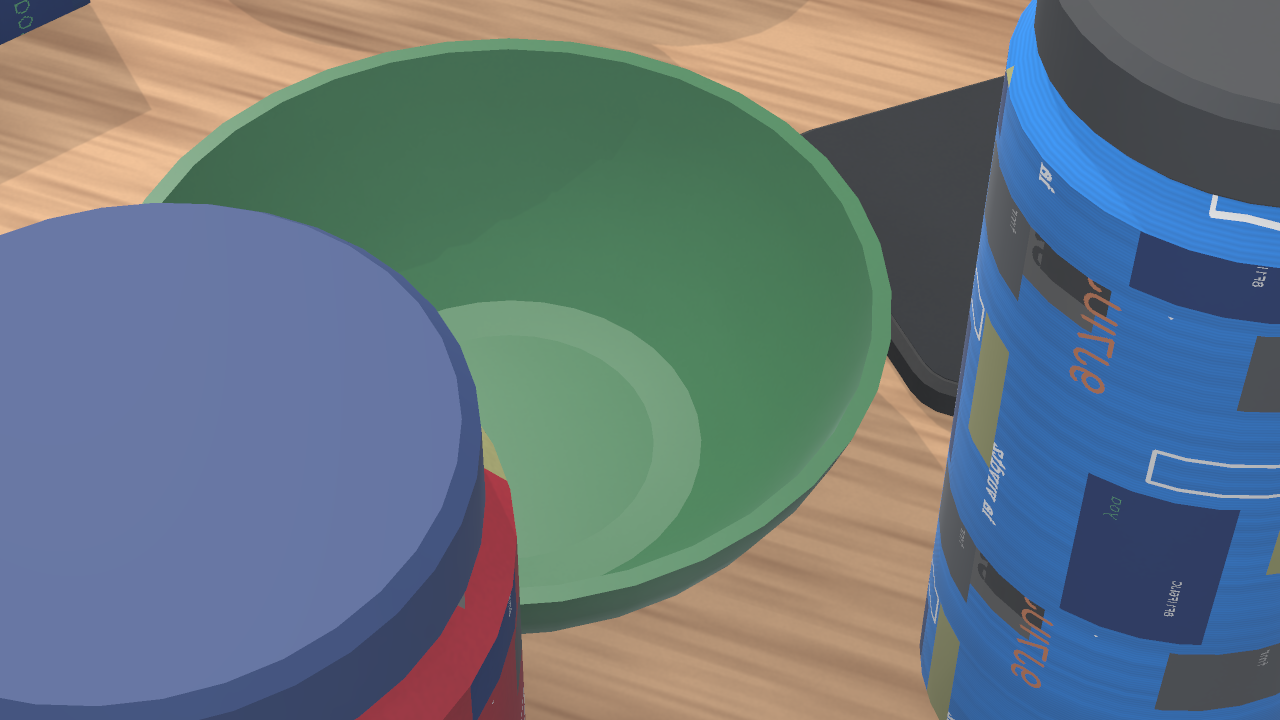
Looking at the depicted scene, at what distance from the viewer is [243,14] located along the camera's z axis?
503 millimetres

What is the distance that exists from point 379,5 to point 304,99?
0.084m

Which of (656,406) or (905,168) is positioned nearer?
(656,406)

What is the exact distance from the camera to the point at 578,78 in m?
0.435

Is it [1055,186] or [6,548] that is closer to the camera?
[6,548]

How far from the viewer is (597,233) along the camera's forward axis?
44.1 centimetres

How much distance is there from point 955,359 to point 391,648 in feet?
0.652

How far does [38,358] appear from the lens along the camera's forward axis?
0.266 meters

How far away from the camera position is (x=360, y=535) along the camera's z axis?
9.84 inches

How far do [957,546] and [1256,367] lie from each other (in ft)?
0.236

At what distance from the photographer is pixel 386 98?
434mm

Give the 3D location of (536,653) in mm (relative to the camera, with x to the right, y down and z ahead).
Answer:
(-17, 47, 395)

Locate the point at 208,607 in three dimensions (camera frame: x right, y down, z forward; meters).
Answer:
(-0.042, 0.024, 0.244)

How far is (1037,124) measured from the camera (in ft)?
0.964

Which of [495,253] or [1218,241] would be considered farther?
[495,253]

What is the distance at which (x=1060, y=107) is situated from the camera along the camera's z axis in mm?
292

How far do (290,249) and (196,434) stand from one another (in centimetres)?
2.9
